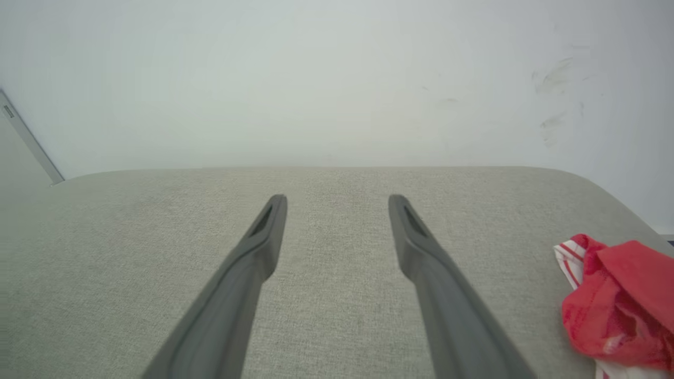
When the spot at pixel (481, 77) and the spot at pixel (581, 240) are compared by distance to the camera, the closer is the spot at pixel (581, 240).
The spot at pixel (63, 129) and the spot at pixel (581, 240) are 121.3 cm apart.
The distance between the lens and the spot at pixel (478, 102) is 52.2 cm.
